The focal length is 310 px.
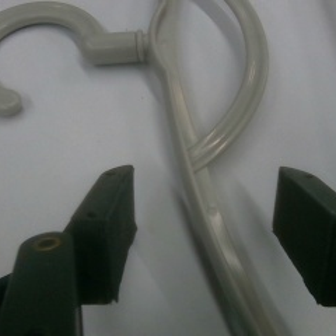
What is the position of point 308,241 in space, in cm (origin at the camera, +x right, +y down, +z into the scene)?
(3.6, 1.9, 7.6)

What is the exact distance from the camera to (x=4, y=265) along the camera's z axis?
107 mm

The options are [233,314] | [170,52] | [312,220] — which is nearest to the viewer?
[312,220]

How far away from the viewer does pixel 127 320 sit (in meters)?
0.101

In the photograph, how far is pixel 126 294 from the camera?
0.104 metres

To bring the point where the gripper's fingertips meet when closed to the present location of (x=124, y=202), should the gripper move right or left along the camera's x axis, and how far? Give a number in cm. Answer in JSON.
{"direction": "left", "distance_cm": 2.4}

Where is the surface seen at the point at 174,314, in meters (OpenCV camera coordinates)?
(0.002, 0.049, 0.102)

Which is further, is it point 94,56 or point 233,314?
point 94,56

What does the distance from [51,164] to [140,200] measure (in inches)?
1.53

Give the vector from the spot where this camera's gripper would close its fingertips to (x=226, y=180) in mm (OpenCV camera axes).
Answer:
(11, -2, 10)

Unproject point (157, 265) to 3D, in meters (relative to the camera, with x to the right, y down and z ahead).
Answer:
(-0.004, 0.035, 0.108)

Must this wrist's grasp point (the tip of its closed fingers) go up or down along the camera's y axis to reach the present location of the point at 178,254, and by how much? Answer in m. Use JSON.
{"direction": "down", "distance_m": 0.025}

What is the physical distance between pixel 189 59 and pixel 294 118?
0.184ft

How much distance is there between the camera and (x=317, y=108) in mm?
137

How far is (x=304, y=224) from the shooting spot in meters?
0.078

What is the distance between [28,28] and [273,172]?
134 mm

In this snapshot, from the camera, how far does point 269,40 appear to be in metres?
0.153

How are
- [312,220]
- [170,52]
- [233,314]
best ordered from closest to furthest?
1. [312,220]
2. [233,314]
3. [170,52]

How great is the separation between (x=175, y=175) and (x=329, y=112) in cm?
7.8

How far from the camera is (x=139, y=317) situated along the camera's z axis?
0.102 metres

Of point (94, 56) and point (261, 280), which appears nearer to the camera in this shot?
point (261, 280)

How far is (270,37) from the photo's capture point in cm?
15.4

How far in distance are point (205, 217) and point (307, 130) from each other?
0.064 metres

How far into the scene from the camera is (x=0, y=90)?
0.130 m

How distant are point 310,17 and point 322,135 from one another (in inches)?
2.89

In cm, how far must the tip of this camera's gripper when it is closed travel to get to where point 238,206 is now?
1.8
